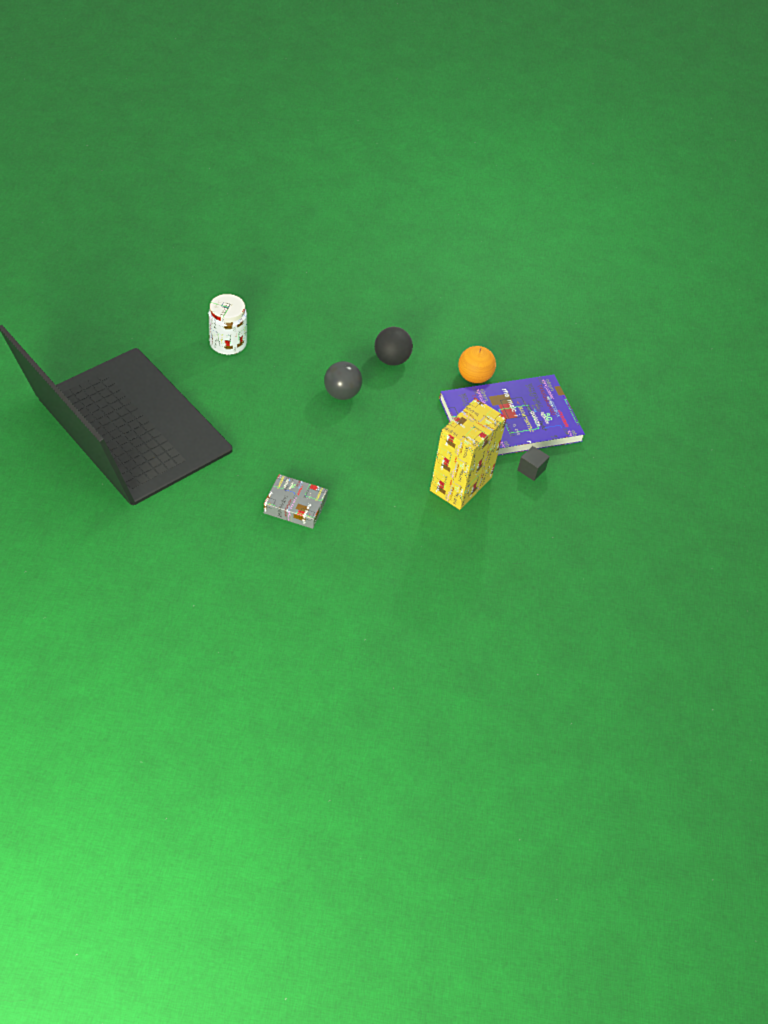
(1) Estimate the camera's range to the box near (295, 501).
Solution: It's 1.99 meters away.
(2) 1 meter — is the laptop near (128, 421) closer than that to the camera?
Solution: no
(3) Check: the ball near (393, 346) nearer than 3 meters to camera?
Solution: yes
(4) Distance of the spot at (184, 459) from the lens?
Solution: Looks like 2.04 meters.
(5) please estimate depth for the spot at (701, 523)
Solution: The camera is 2.07 meters from the spot at (701, 523).
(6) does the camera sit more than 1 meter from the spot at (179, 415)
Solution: yes
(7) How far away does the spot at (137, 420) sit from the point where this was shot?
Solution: 2.09 meters, roughly.
